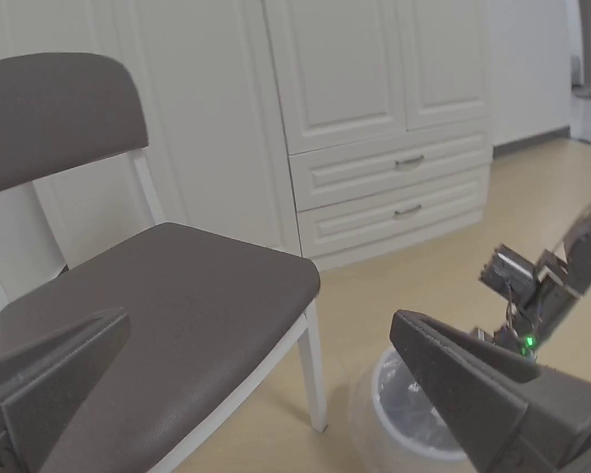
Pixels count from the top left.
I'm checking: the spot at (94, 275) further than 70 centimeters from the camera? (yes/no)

no

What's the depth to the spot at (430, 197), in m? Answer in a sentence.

Along the camera's viewing axis, the spot at (430, 197) is 1.004 meters out.

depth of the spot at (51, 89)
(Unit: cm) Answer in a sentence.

The depth of the spot at (51, 89) is 32.3 centimeters.

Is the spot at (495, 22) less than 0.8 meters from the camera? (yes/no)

no

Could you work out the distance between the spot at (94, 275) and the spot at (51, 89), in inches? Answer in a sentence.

The Euclidean distance from the spot at (94, 275) to the spot at (51, 89) measures 12.3 inches.

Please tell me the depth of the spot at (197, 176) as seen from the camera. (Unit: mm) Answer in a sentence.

Looking through the camera, the spot at (197, 176) is about 781 millimeters away.

